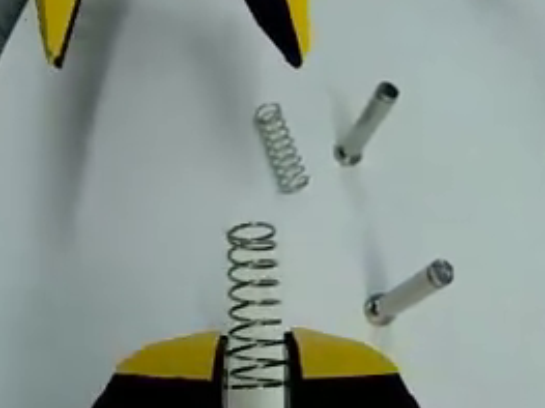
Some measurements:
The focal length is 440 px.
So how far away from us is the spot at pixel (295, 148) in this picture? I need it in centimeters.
Estimated at 24.6 centimeters.
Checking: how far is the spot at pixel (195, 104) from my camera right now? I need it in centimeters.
About 24.8 centimeters.
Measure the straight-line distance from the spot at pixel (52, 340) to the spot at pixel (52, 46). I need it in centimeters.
~12.3 centimeters
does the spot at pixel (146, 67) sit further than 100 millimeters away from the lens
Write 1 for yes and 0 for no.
1
